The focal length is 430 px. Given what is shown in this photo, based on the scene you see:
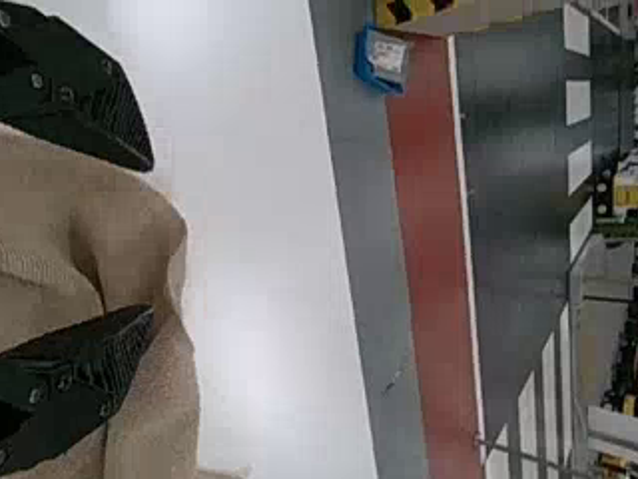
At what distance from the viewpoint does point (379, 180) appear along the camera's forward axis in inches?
82.40

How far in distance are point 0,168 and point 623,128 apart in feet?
41.265

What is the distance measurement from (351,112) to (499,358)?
2.650 meters

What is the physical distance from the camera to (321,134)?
0.466 m

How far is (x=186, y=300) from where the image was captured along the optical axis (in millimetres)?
340

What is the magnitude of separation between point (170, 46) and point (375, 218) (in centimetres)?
179.4

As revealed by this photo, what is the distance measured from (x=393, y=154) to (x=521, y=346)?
9.223ft

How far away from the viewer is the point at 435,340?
261.6cm

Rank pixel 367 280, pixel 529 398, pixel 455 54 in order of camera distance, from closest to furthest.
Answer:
1. pixel 367 280
2. pixel 455 54
3. pixel 529 398

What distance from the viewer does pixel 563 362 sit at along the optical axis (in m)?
5.517

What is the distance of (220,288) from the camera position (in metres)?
0.365

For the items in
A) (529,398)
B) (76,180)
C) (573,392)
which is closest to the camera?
(76,180)

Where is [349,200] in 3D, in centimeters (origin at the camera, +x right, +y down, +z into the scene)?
(13.4, -17.1, 190.8)

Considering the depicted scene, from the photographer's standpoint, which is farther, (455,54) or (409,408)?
(455,54)

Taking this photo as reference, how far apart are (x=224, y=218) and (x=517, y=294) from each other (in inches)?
160.76

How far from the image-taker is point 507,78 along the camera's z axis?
12.110 ft

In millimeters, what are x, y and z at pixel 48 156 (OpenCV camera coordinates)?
(-164, -50, 255)

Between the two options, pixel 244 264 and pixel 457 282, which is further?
pixel 457 282

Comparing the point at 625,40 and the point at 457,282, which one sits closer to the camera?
the point at 457,282

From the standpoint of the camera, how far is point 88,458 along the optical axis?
10.43 inches

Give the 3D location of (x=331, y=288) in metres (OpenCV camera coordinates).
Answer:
(0.014, 0.055, 0.486)

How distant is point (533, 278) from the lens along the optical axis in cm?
441.0

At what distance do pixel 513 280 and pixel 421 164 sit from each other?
6.562 ft
